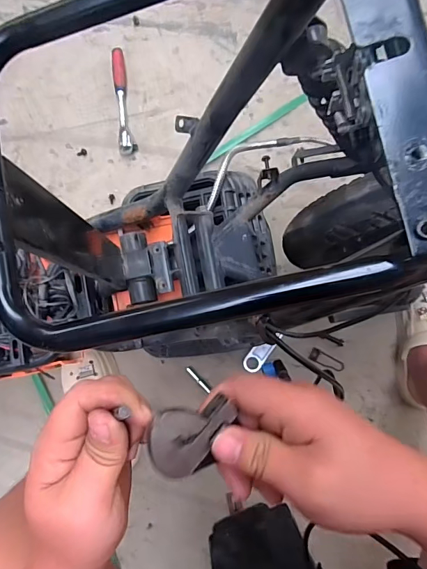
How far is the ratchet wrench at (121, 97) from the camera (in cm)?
91.6
